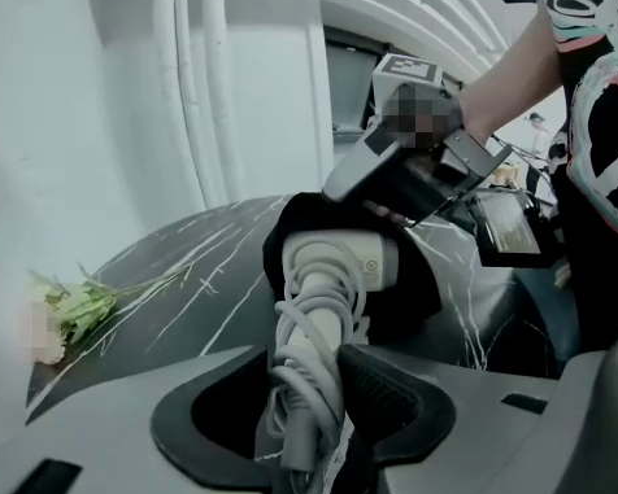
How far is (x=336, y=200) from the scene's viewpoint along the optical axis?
162 millimetres

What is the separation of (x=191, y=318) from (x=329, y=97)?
4.070 feet

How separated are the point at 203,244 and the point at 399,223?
35.3 centimetres

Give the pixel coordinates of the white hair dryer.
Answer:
(330, 272)

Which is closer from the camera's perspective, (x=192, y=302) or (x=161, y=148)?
(x=192, y=302)

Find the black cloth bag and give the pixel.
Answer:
[416, 297]

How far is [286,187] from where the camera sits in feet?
3.498

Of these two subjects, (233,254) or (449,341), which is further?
(233,254)

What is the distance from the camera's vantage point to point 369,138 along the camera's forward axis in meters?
0.148

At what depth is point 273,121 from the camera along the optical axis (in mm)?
878

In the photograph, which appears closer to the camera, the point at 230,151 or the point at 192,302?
the point at 192,302

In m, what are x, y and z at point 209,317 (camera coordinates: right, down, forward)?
(-0.115, 0.082, 0.204)

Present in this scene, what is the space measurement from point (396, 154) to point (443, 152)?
0.158ft

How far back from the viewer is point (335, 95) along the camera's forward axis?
4.636ft

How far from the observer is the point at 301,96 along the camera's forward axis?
2.970 feet

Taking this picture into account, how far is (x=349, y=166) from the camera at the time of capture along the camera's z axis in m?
0.156

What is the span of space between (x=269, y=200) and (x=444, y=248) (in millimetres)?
482

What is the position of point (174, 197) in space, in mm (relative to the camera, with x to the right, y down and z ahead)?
(-564, -213, 714)

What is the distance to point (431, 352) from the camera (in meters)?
0.152
